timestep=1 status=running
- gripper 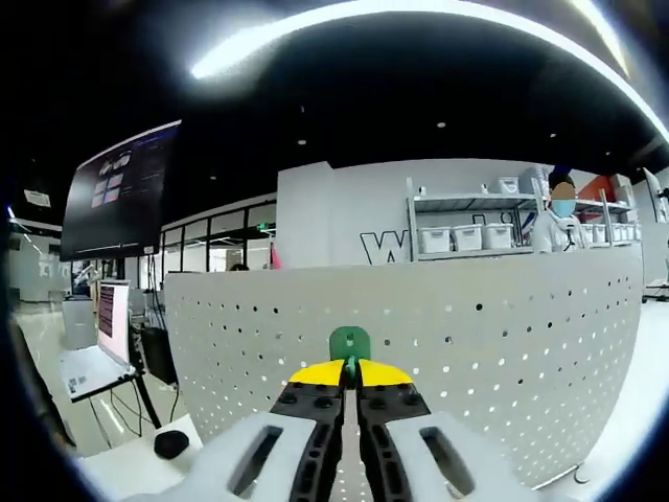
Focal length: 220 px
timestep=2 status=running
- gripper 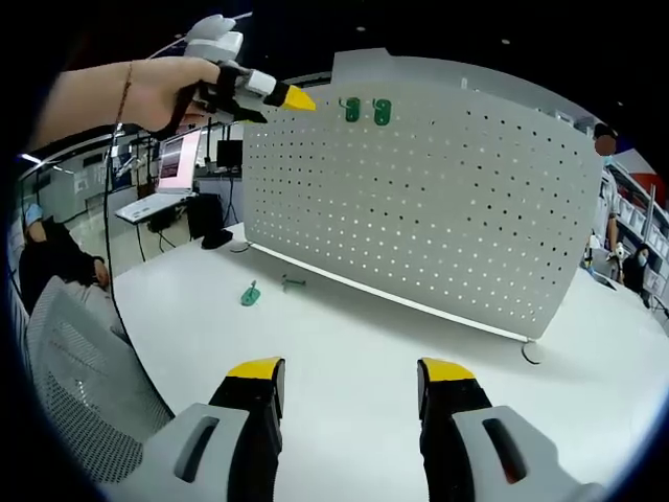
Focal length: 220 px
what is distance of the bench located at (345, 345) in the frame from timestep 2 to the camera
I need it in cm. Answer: 29.1
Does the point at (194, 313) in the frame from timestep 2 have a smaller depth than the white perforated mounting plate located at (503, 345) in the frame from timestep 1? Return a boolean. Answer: false
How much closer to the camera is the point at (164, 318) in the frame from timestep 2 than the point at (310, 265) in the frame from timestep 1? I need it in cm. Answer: 247.6
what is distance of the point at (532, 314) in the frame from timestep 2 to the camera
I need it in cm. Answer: 27.0
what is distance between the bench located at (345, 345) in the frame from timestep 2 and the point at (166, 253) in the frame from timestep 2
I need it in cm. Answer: 54.2
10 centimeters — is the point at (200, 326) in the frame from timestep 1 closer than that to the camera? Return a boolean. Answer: false
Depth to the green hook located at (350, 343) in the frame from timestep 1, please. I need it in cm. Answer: 12.8
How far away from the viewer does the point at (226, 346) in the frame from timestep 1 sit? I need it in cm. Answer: 21.7
